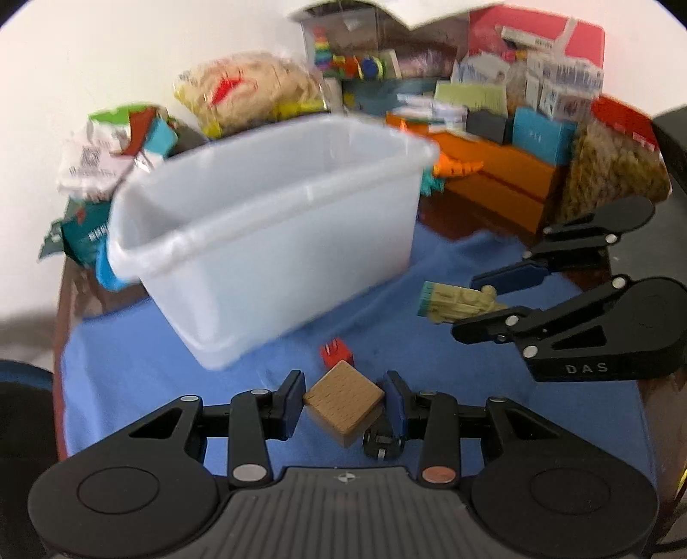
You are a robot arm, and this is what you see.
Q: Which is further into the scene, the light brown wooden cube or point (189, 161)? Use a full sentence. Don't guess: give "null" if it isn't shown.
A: In this photo, of the light brown wooden cube and point (189, 161), the more distant one is point (189, 161).
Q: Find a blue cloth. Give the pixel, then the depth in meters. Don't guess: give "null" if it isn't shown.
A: (129, 370), 0.264 meters
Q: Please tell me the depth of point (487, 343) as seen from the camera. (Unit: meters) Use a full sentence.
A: The estimated depth of point (487, 343) from the camera is 0.265 meters.
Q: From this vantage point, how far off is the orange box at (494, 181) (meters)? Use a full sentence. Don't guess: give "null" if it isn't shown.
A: By my estimate, the orange box at (494, 181) is 0.403 meters from the camera.
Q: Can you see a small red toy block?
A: yes
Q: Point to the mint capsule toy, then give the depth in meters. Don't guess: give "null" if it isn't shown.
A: null
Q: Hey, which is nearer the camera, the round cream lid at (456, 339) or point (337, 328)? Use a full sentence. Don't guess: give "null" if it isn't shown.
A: null
